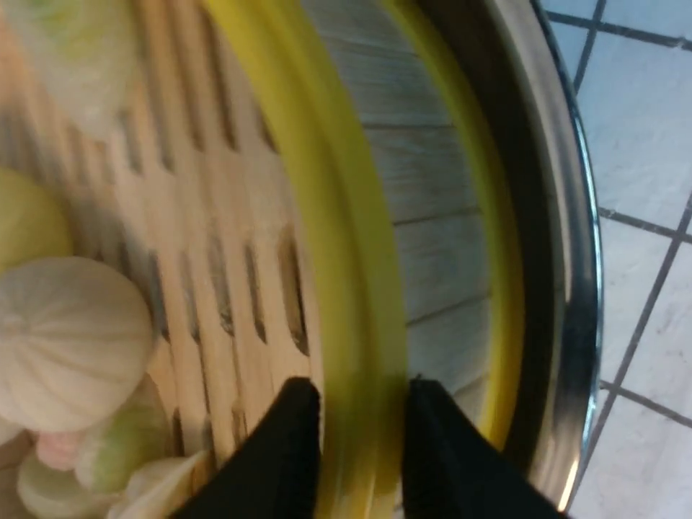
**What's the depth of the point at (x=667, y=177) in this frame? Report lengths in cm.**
About 17.2 centimetres from the camera.

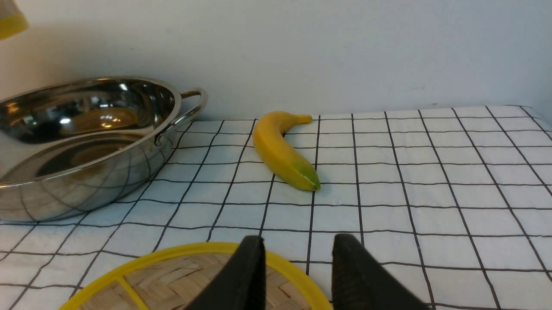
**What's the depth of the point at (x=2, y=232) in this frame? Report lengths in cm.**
About 41.1 centimetres from the camera.

